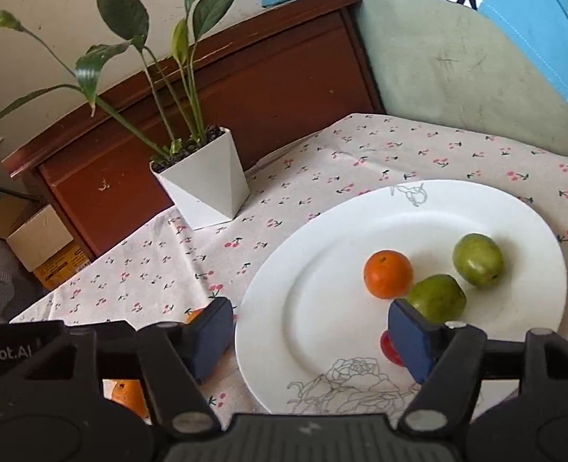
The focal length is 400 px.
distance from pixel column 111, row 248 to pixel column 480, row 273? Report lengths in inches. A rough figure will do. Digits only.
17
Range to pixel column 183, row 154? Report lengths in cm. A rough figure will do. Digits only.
39
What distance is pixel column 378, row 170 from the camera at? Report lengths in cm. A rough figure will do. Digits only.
36
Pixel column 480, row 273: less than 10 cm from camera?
no
